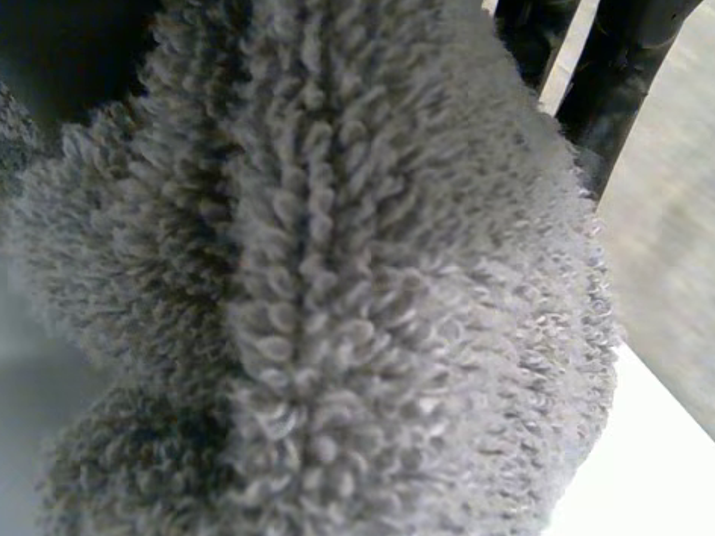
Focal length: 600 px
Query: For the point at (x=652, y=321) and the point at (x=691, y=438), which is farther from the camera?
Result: point at (x=652, y=321)
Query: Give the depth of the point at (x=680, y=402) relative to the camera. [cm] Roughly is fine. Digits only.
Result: 54
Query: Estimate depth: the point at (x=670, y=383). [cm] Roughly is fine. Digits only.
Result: 55
